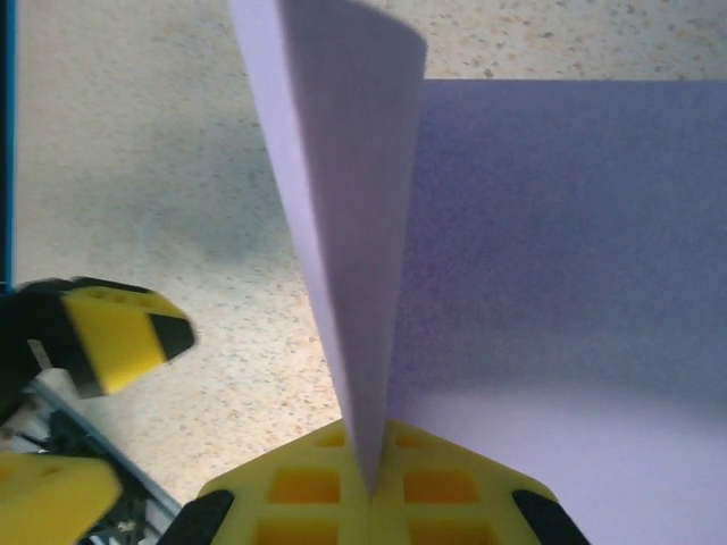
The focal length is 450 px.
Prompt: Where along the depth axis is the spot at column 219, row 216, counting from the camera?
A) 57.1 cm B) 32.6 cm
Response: B) 32.6 cm

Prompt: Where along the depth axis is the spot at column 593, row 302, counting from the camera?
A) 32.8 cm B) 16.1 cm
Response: B) 16.1 cm

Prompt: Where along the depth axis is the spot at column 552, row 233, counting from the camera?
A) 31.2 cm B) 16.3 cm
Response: B) 16.3 cm

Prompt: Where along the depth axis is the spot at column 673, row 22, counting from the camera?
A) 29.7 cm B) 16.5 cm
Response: B) 16.5 cm

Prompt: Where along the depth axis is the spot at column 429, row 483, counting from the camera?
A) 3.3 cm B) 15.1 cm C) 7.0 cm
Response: C) 7.0 cm

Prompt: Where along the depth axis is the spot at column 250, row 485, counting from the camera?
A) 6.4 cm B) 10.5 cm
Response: A) 6.4 cm

